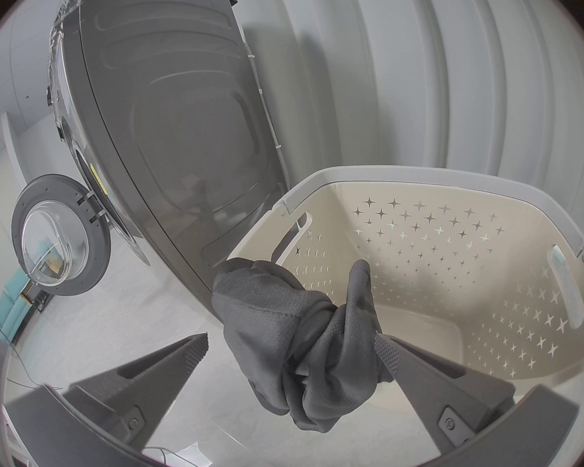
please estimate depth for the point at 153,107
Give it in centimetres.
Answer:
19.4 centimetres
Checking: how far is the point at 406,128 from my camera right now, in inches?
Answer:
16.8 inches
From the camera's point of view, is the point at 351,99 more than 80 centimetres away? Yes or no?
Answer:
No
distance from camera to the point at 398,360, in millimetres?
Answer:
70 millimetres
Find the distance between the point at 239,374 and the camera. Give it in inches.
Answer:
14.2 inches
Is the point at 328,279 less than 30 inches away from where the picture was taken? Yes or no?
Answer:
Yes
